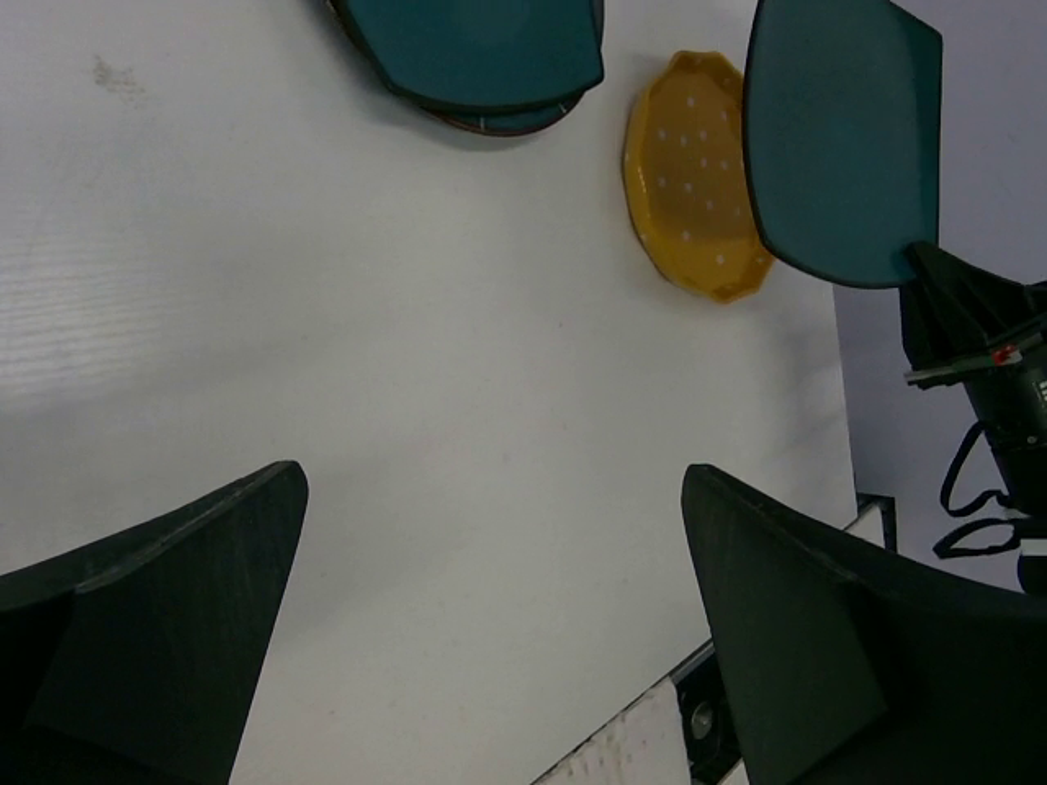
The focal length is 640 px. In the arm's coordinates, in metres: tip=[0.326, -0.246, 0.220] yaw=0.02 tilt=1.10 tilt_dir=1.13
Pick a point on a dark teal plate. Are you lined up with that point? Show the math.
Dark teal plate: at (841, 107)
Going straight down, the gripper lands at: (231, 450)
Error right in the image ≈ 0.301 m
Error up in the image ≈ 0.206 m
Image right, in the arm's axes = (cos(yaw), sin(yaw)) = (cos(0.02), sin(0.02)) = (1.000, 0.020)
Image up, in the arm's axes = (-sin(yaw), cos(yaw)) = (-0.020, 1.000)
Move = error right × image right + error up × image up = 0.301 × (1.000, 0.020) + 0.206 × (-0.020, 1.000) = (0.297, 0.212) m
Target = tip + move = (0.326, -0.246) + (0.297, 0.212) = (0.623, -0.034) m
Length of the move = √(0.297² + 0.212²) = 0.365 m
Lined up (within 0.02 m)? 0.365 ≥ 0.02, so no
